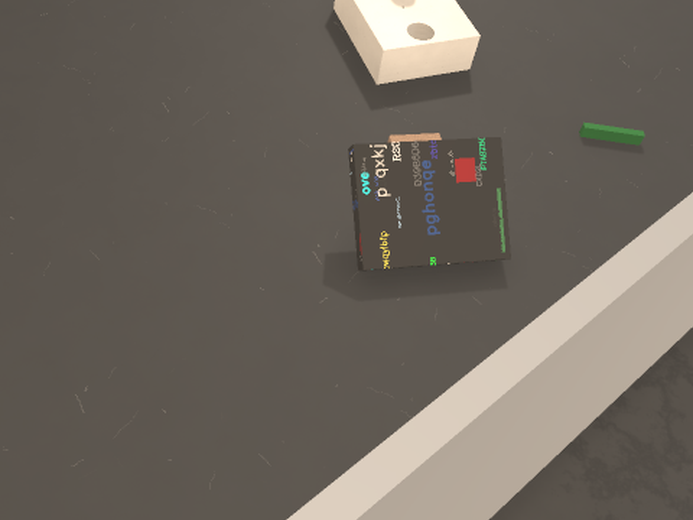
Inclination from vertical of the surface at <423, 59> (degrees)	0
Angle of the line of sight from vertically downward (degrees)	38
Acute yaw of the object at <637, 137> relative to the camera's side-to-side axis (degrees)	5
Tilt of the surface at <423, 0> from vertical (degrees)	90
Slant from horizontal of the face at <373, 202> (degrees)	34
